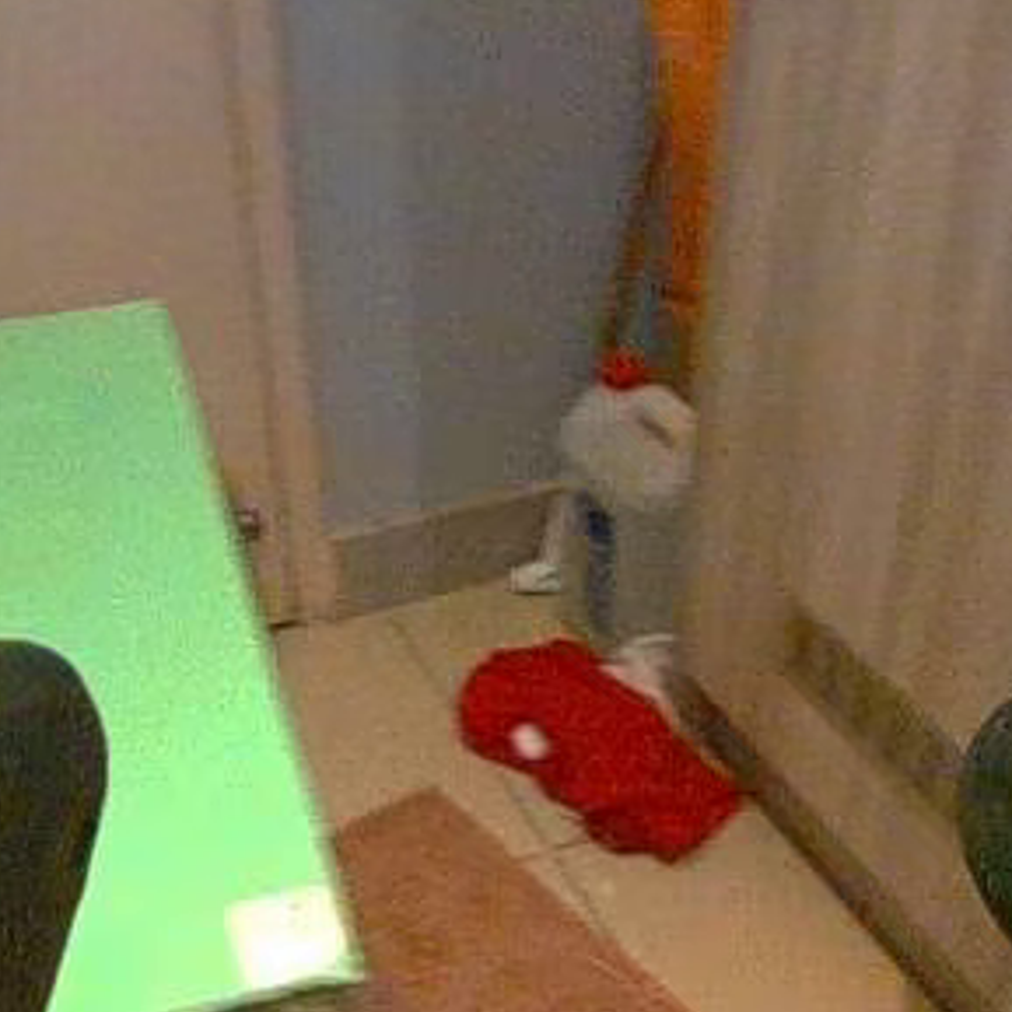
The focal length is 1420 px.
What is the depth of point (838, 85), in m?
0.809
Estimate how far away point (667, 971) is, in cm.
101.2
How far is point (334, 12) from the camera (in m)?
1.078
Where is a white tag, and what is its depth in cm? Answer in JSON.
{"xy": [288, 936], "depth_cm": 34.9}
